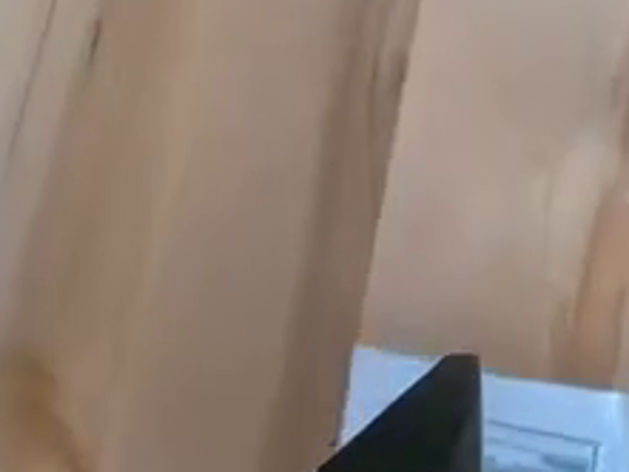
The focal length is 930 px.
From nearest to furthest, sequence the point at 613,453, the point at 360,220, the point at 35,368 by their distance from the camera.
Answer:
the point at 613,453 < the point at 360,220 < the point at 35,368

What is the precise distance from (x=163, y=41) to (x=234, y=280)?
4.8cm

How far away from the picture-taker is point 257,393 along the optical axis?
159 millimetres

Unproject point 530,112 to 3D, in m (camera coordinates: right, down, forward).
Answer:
(0.036, -0.020, 0.147)

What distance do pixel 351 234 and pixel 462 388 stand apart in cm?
6.6

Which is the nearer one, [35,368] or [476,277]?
[476,277]

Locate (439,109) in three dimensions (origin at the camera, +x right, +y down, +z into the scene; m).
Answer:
(0.021, -0.021, 0.154)

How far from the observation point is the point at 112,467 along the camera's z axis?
168 millimetres

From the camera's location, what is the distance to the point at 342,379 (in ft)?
0.50

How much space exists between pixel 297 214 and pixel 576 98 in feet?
0.17

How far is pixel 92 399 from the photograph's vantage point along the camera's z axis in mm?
172

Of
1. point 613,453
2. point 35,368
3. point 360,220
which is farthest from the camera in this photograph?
point 35,368

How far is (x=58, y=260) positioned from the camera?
0.591ft

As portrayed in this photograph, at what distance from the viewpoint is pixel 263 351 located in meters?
0.16

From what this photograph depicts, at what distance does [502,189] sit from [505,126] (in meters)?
0.01

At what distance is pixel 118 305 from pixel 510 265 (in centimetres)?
7.2

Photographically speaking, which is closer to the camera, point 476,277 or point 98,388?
point 476,277

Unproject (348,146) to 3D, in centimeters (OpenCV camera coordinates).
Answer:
(0.6, -1.5, 16.0)

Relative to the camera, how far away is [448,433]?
8.2 centimetres

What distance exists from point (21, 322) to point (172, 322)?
3.1cm

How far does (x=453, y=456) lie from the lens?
78mm

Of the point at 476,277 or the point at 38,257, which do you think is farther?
the point at 38,257

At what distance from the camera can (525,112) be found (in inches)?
5.82
